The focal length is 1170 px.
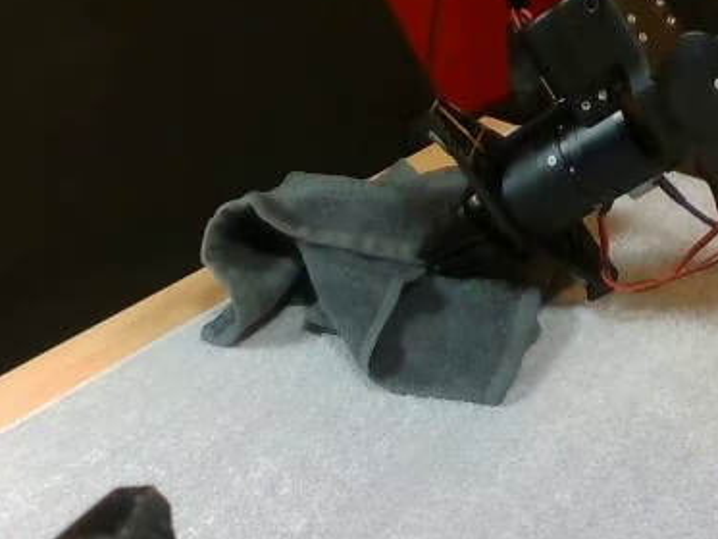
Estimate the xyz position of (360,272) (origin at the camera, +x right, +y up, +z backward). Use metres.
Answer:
(0.001, -0.002, -0.720)

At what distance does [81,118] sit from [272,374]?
0.661 m

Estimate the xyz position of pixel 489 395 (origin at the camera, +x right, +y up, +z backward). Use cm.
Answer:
(7.4, -7.1, -65.9)

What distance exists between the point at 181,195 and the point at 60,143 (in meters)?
0.174

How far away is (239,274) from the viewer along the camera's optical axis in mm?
730

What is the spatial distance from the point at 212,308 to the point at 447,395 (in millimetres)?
199

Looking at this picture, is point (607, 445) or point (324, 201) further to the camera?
point (324, 201)

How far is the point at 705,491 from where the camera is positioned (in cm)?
57.3

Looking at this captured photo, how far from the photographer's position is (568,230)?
0.687 meters

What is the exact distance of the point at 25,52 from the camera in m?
1.221

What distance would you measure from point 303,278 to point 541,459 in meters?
0.222

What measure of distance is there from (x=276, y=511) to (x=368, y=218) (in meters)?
0.214

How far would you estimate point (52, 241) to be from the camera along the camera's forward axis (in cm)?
131.6

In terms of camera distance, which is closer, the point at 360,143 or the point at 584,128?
the point at 584,128

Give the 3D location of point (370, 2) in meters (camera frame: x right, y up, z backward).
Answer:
(0.015, 0.343, -1.513)

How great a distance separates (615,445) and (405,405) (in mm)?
124

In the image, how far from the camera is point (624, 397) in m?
0.645

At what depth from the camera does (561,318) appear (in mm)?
719

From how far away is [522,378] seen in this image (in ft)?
2.210

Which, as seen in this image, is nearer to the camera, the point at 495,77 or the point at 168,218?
the point at 168,218

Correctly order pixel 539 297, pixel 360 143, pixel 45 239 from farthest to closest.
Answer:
1. pixel 360 143
2. pixel 45 239
3. pixel 539 297

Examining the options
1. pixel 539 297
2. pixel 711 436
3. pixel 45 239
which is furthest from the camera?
pixel 45 239

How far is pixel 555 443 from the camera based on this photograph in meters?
0.621
